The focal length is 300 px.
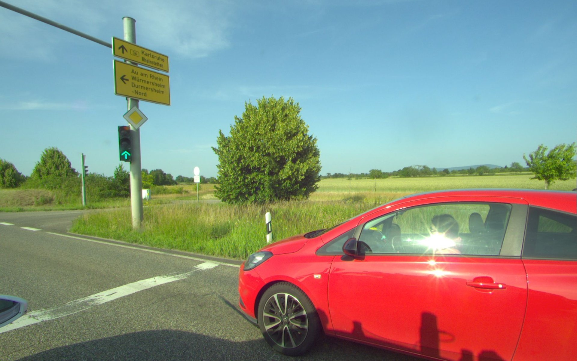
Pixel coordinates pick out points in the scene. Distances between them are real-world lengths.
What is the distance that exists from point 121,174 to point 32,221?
1779cm

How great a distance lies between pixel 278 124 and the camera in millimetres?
18311

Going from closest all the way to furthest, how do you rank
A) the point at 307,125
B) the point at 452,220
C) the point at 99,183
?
1. the point at 452,220
2. the point at 307,125
3. the point at 99,183

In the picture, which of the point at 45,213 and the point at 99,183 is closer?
the point at 45,213

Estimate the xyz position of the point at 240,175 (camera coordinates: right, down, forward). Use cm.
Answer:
(-288, -62, 1744)

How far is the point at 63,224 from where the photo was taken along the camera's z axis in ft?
41.6

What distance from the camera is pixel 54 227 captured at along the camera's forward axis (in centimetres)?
1193

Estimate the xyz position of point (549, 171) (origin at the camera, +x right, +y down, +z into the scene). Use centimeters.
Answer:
(1805, -99, 2043)

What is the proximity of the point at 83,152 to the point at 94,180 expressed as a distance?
777 cm

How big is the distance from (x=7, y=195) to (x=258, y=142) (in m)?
24.6

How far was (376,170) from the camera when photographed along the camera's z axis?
4044 cm

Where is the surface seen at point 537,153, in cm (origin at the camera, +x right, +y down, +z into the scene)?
(1868, -236, 2219)

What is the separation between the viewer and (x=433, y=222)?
242 cm

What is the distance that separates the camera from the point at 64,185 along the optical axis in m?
27.3

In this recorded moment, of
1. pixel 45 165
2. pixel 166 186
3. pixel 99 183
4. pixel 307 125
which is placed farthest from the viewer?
pixel 166 186

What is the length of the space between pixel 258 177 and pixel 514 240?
15.2m

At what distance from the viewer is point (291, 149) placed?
56.5ft

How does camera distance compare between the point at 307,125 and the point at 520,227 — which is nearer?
the point at 520,227

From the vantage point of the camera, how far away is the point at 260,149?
17656 mm

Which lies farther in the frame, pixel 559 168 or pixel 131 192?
pixel 131 192

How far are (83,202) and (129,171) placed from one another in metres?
7.91

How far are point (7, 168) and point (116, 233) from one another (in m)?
53.2

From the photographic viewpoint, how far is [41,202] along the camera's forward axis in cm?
2490
